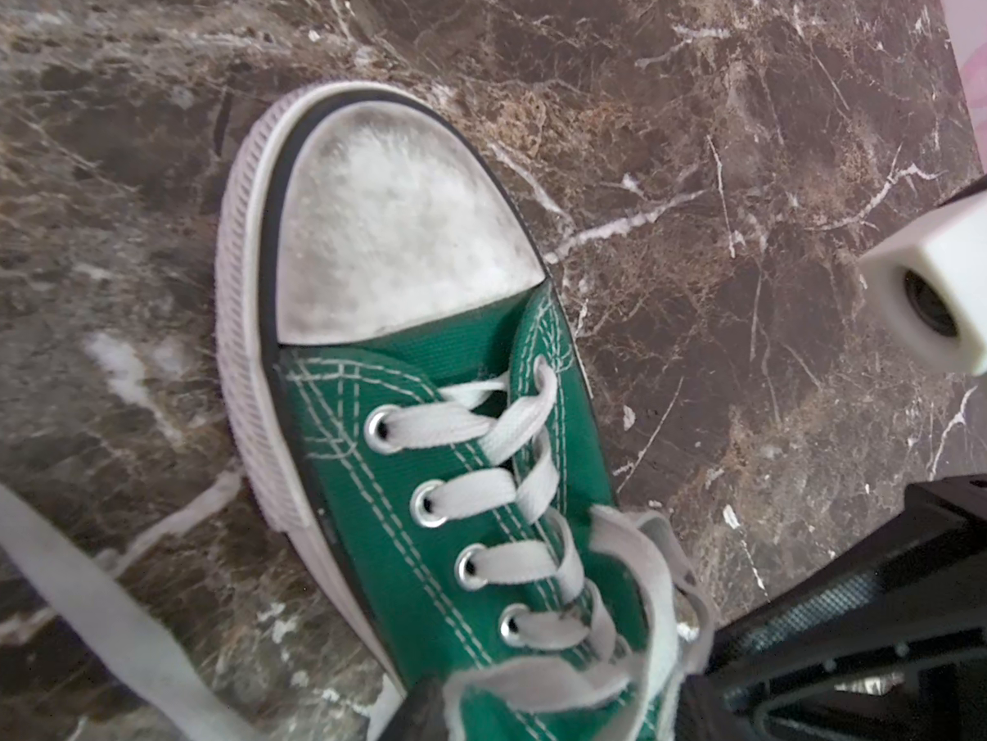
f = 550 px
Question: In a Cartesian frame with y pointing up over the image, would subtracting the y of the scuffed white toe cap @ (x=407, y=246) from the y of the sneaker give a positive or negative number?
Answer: negative

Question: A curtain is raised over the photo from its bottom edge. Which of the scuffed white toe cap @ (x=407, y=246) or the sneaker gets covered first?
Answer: the sneaker

